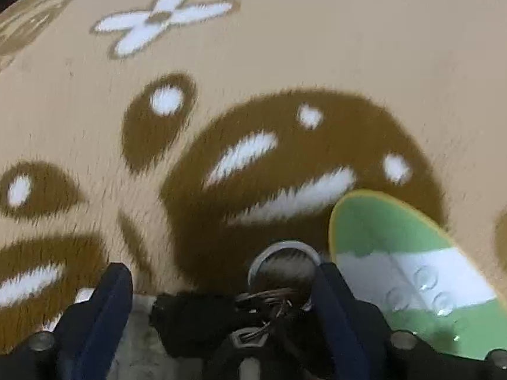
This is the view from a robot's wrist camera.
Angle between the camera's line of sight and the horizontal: 59 degrees
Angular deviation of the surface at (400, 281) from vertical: 88 degrees
